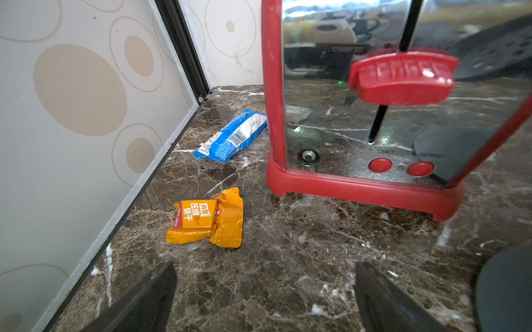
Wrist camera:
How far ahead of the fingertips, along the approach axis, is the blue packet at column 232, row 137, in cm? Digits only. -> 19.3
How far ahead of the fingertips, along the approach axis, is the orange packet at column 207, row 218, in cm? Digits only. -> 8.6
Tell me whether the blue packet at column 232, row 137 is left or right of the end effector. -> left
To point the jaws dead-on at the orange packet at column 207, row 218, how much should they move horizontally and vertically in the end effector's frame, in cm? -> left: 5.9 / down: 4.4
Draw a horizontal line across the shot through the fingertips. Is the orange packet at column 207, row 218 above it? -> yes
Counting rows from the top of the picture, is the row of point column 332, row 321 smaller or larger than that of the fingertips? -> larger
